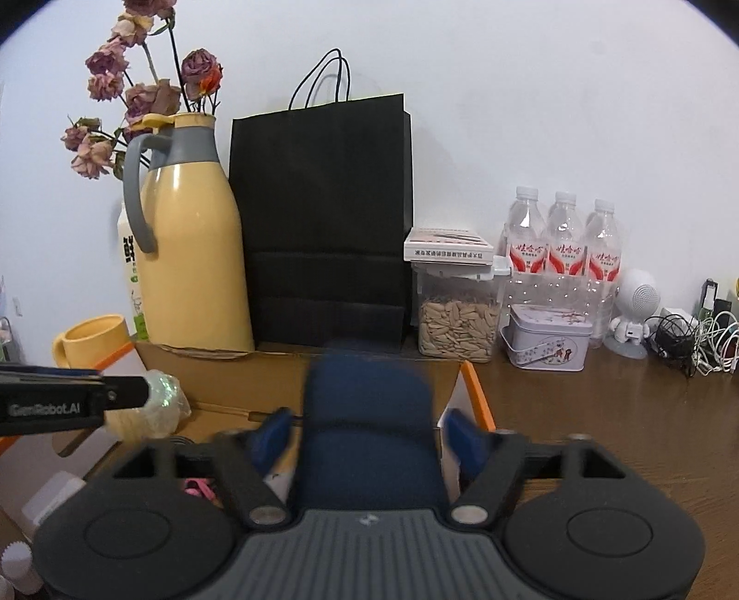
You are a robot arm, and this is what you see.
larger camera distance the spot at pixel column 183, row 343 or the spot at pixel column 243, row 117: spot at pixel column 243, row 117
larger camera distance the spot at pixel column 650, row 243 or the spot at pixel column 98, row 205: spot at pixel column 98, row 205
real distance the spot at pixel column 183, row 343 to the spot at pixel column 243, row 117 (mm): 404
